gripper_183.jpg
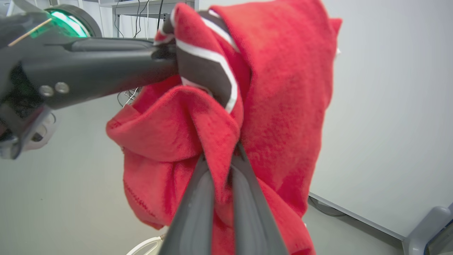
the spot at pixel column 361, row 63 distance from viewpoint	47.9 cm.
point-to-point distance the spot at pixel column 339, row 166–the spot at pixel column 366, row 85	28.7 cm.
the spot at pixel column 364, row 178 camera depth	56.9 cm.
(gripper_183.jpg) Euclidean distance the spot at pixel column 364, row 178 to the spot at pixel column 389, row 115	22.8 cm.
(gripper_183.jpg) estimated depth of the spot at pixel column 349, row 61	49.4 cm.
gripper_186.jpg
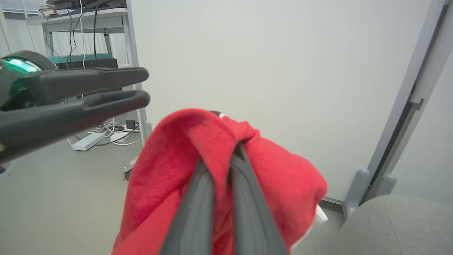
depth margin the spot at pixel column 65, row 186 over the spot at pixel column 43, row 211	13.3 cm.
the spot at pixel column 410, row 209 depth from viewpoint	31.4 cm.
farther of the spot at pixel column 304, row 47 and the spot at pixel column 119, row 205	The spot at pixel column 119, row 205.
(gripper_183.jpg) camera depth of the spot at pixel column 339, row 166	60.3 cm.
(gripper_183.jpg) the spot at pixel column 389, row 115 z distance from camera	47.6 cm.
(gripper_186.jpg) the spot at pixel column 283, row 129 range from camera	65.7 cm.
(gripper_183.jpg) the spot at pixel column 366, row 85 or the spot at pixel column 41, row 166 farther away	The spot at pixel column 41, row 166.
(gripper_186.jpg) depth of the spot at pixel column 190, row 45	67.0 cm.
